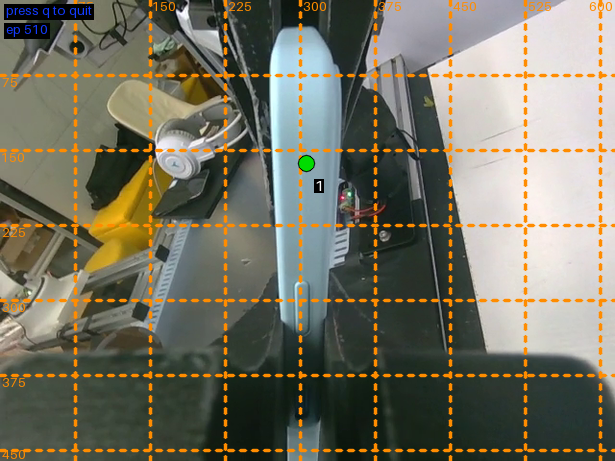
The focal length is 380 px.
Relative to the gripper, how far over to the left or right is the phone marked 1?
right 0.1 centimetres

